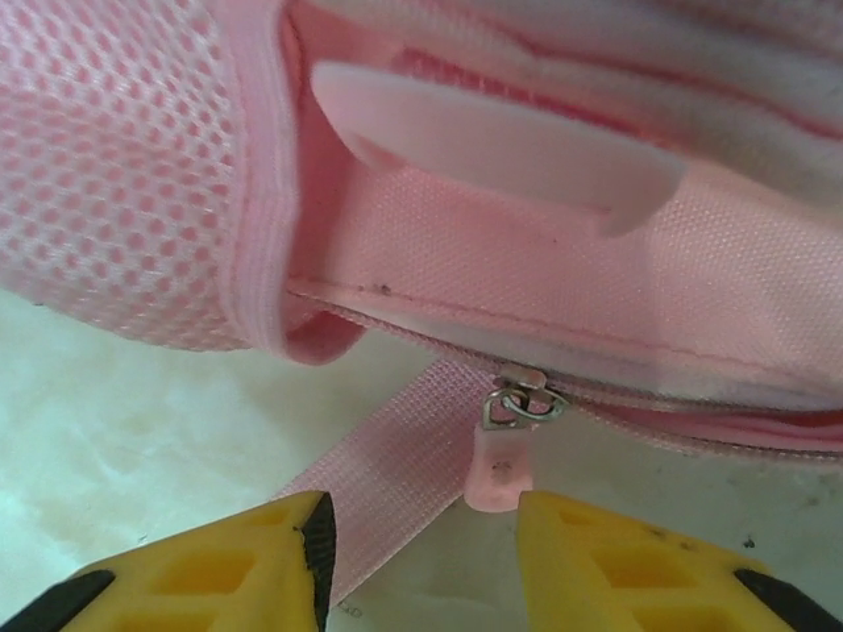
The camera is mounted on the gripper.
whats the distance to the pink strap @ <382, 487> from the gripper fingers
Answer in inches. The fingertips are 0.9 inches from the pink strap @ <382, 487>.
